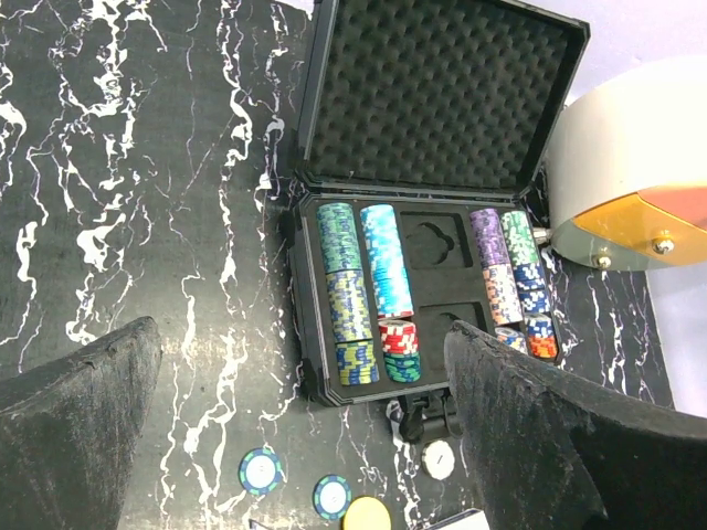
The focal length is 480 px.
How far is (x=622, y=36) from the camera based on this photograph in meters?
0.701

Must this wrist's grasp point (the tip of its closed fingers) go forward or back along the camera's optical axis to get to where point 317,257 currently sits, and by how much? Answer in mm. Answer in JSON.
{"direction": "forward", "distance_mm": 314}

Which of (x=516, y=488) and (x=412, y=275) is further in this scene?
(x=412, y=275)

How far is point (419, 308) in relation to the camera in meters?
0.517

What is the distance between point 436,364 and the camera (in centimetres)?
51.4

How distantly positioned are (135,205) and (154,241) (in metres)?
0.038

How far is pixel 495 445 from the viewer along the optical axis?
4.43 inches

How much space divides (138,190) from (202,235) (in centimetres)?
7.4

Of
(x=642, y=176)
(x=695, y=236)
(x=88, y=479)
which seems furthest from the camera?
(x=695, y=236)

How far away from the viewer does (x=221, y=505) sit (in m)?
0.405

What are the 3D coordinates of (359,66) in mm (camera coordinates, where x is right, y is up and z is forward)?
(5, 193, 468)

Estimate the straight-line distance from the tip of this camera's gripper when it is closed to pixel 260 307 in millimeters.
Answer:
334

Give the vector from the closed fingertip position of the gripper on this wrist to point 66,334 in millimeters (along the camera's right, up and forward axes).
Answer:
(-223, -39, 228)

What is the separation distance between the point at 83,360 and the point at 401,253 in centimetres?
41.3

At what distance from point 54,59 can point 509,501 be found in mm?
517

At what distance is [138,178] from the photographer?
44.1cm

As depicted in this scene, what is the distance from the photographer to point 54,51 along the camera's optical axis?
0.430 meters

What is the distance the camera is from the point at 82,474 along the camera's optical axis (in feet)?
0.303

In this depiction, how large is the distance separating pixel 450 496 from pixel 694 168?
432mm

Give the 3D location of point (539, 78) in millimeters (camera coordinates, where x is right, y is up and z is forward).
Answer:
(221, 222, 592)

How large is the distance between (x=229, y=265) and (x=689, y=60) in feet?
1.861

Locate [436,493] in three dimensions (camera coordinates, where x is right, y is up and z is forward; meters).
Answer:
(0.089, -0.247, 0.522)

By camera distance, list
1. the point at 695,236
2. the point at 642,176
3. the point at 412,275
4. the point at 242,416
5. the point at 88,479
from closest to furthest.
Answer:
the point at 88,479 → the point at 242,416 → the point at 412,275 → the point at 642,176 → the point at 695,236

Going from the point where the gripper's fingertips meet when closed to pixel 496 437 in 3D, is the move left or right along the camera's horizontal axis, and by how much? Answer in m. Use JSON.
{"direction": "right", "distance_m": 0.049}

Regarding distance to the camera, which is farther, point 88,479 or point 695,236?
point 695,236

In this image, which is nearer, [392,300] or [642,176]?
[392,300]

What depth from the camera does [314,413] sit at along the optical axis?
1.550 feet
